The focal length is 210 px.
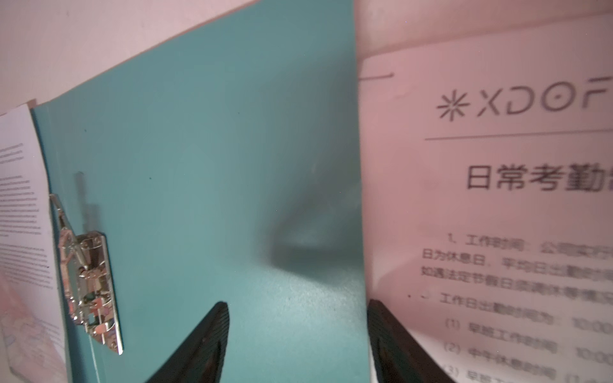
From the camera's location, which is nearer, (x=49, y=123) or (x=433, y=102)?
(x=433, y=102)

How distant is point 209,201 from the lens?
0.415 feet

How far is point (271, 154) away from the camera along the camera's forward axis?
4.26 inches

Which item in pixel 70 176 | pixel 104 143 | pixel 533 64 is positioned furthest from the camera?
pixel 70 176

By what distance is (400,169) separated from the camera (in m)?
0.09

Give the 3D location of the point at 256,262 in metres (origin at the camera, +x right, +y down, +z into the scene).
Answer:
(-0.021, 0.037, 0.120)

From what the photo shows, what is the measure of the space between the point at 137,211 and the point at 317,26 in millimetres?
158

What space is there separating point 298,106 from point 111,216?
6.59 inches

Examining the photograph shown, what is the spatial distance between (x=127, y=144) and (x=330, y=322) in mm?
167

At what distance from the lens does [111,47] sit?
143 mm

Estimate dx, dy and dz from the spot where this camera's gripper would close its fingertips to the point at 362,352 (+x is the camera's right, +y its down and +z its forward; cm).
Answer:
(3.4, 2.2, 0.9)

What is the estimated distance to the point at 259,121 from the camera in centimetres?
10.8

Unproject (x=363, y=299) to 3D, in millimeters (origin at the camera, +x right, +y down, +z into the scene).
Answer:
(32, 47, 100)

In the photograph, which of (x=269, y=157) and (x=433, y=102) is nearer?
(x=433, y=102)

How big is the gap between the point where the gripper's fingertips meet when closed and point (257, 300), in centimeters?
3.7

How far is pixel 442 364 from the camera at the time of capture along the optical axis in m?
0.09

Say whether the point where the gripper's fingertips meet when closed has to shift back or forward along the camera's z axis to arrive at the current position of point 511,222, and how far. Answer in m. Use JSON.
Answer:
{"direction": "back", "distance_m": 0.018}

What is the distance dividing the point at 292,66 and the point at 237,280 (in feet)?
0.37

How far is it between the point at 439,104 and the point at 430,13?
30mm

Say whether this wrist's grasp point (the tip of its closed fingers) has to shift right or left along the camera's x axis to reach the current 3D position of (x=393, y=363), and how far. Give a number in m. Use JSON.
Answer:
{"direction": "right", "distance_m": 0.035}

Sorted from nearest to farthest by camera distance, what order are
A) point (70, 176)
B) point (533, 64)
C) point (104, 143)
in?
point (533, 64) < point (104, 143) < point (70, 176)

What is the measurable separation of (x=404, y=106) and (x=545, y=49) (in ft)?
0.14

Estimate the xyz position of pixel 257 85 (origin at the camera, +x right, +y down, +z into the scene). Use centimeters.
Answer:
(-1.8, -4.9, 10.6)

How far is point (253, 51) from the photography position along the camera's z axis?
0.343ft

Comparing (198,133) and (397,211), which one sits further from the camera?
(198,133)

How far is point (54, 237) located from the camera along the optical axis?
0.681ft

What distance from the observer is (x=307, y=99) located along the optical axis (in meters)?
0.10
